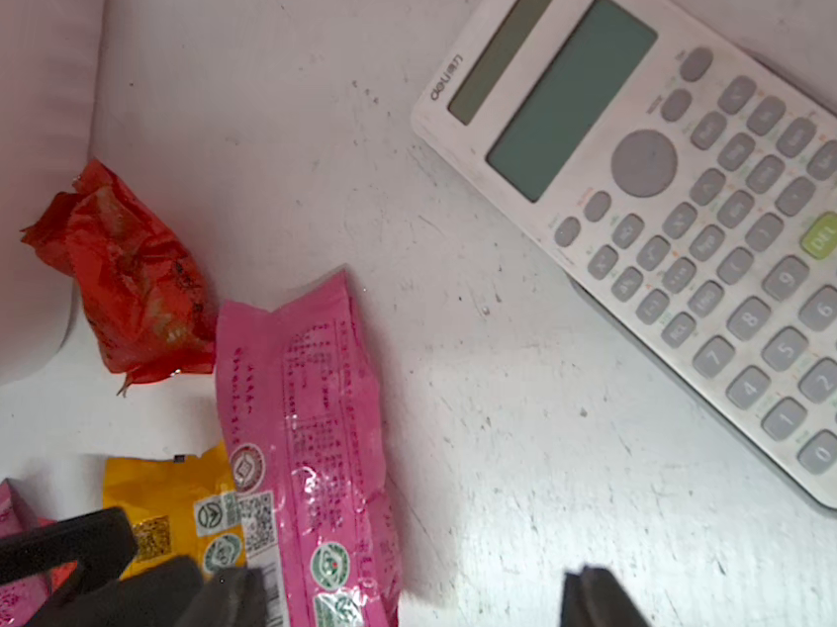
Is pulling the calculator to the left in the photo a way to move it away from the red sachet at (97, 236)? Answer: no
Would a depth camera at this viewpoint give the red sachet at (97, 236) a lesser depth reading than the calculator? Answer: no
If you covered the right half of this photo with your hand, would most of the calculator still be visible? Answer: no
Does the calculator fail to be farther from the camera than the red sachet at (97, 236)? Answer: yes
